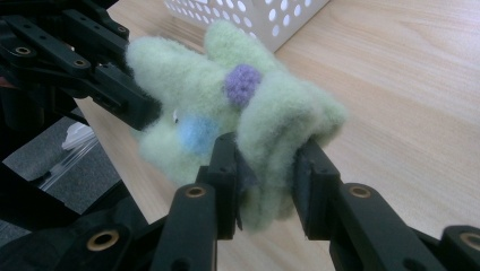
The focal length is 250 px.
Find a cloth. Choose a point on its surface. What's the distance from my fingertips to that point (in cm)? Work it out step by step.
Where the fingertips would meet: at (258, 149), depth ≈ 11.2 cm
Cloth: at (187, 72), depth ≈ 8.9 cm
Ahead = object depth - fingertip depth = 8.9 - 11.2 = -2.3 cm
Right of the fingertips ≈ -2.8 cm
Down from the fingertips ≈ -2.9 cm
Distance = sqrt(ahead^2 + right^2 + down^2) = sqrt((-2.3)^2 + (-2.8)^2 + (-2.9)^2) = 4.6 cm
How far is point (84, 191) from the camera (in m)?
1.185
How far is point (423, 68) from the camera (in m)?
0.176
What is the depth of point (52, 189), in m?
1.265
